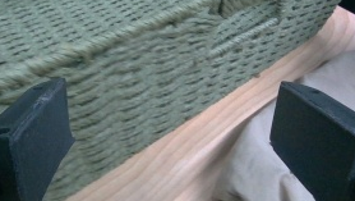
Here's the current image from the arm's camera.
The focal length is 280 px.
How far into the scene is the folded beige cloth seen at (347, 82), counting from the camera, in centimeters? About 29.0 cm.
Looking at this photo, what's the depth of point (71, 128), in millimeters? It's roughly 143 mm from the lens.
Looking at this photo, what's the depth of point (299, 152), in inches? 3.7 in or so.
